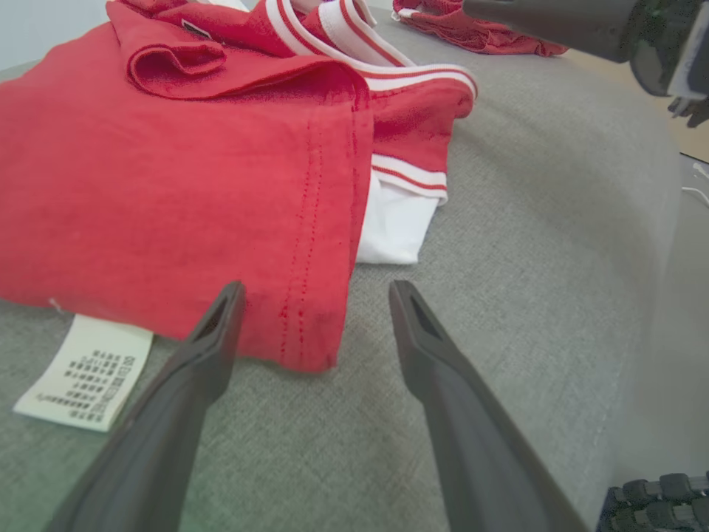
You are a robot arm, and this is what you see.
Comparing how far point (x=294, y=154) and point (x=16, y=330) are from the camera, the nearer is point (x=16, y=330).
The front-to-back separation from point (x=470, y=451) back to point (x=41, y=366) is 2.7 cm.
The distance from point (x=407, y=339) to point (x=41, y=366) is 10.6 cm.
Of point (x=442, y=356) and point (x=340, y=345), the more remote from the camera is point (x=340, y=345).
